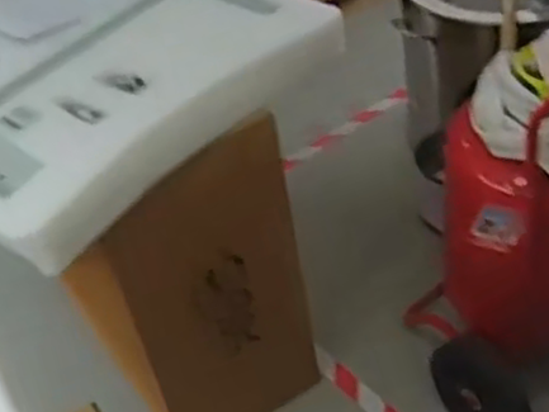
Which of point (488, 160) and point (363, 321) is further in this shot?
point (363, 321)

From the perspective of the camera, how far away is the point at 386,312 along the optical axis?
2.239 meters

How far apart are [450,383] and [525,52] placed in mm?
737

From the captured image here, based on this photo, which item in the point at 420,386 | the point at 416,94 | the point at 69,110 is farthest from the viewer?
the point at 416,94

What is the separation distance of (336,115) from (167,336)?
1.194 metres

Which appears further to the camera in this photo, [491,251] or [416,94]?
[416,94]

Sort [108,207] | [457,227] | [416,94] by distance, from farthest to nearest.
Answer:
[416,94] → [457,227] → [108,207]

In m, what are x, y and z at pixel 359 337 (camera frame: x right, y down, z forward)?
(0.217, 0.337, 2.202)

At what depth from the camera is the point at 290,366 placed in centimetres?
189.9

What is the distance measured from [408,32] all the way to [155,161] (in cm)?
134.9

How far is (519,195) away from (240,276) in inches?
21.41

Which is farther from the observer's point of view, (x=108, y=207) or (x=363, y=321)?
(x=363, y=321)

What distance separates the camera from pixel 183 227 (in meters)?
1.524

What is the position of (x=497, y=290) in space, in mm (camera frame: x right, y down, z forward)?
(417, 159, 1599)

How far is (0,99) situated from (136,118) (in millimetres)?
276

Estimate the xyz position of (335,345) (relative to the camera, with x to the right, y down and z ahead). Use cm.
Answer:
(15.7, 36.0, 222.9)

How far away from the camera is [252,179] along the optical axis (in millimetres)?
1538

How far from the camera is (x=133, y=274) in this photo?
1.534 metres

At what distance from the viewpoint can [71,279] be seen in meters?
1.926

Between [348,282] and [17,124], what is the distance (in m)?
1.087

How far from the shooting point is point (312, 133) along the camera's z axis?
260.1 centimetres

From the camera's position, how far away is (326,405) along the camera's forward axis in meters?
1.943

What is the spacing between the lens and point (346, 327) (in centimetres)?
224.4
